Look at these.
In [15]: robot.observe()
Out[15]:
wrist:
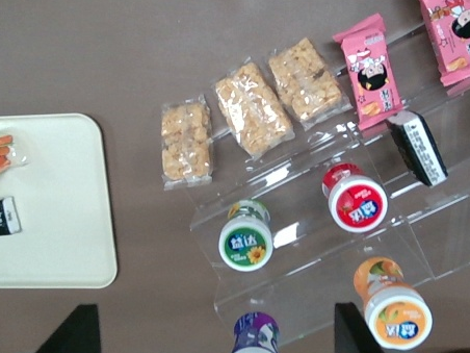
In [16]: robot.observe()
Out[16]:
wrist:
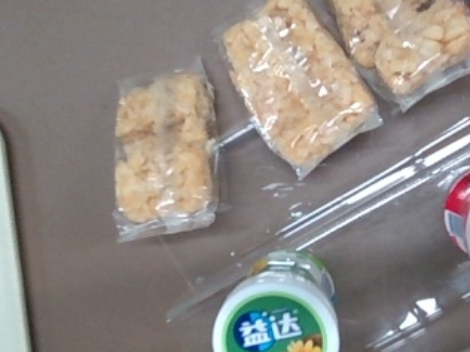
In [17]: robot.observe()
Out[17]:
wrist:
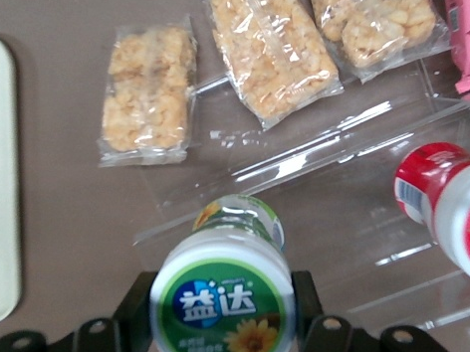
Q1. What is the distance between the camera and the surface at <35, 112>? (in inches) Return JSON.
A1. {"estimate_in": 13.3}

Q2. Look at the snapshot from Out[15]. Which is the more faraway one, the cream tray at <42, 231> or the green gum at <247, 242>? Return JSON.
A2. {"estimate": "cream tray"}

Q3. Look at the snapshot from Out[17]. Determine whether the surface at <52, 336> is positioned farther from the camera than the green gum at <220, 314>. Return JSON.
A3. {"estimate": true}

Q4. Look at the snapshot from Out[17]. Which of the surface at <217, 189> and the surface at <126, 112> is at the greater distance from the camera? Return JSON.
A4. {"estimate": "surface at <217, 189>"}

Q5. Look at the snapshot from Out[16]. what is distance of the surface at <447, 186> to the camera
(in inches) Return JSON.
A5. {"estimate_in": 15.1}

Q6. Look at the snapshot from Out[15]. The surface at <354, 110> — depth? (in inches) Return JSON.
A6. {"estimate_in": 20.8}

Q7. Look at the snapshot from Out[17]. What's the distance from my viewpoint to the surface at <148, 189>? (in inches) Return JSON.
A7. {"estimate_in": 13.4}

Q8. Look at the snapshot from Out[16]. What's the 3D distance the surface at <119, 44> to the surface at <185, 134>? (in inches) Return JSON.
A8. {"estimate_in": 3.7}

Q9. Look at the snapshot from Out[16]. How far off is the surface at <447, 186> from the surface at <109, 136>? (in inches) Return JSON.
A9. {"estimate_in": 9.6}

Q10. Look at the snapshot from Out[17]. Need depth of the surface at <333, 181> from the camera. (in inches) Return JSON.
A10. {"estimate_in": 12.7}

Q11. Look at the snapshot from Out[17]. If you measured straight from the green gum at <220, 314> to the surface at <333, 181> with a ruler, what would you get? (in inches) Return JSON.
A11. {"estimate_in": 8.3}

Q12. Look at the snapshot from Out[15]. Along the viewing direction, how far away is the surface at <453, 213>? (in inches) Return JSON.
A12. {"estimate_in": 18.3}

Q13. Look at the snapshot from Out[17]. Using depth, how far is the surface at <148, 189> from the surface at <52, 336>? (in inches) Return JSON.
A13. {"estimate_in": 6.9}

